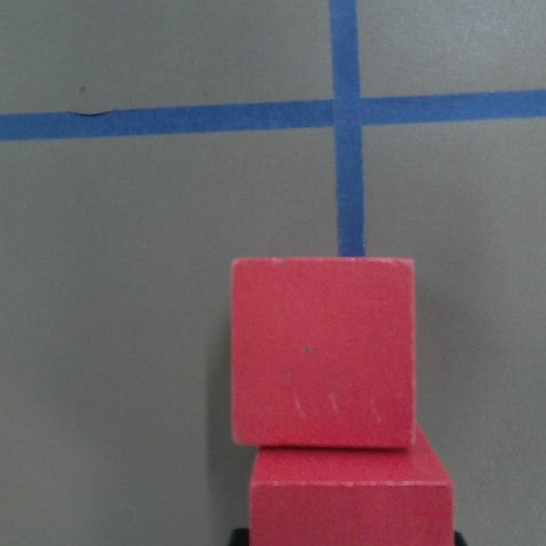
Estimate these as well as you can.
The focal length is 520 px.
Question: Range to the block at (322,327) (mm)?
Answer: Along the camera's viewing axis, the block at (322,327) is 142 mm out.

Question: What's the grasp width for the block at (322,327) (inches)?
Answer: The physical width of the block at (322,327) comes out to 1.9 in.

